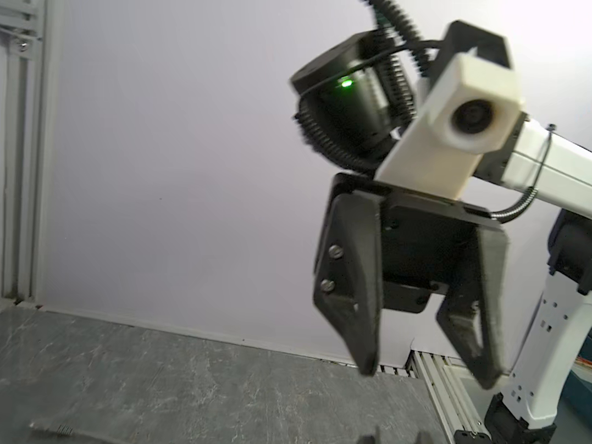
For the point at column 83, row 329 and the point at column 393, row 229, whose distance to the camera is larger?
the point at column 83, row 329
What's the z-distance of the point at column 204, row 122 from the camera? Measure in centimeters.
about 67.6 cm
Find the depth of the point at column 32, row 87. Measure in centimeters.
about 65.0 cm
How far away from the viewer does the point at column 73, row 248 sit? Measure in centimeters.
about 73.7 cm
Please estimate how far the point at column 83, row 329 lies from the point at column 73, row 248. Measure in centimeters.
about 14.4 cm
The point at column 34, row 333 — depth? Measure in centimeters.
about 63.6 cm
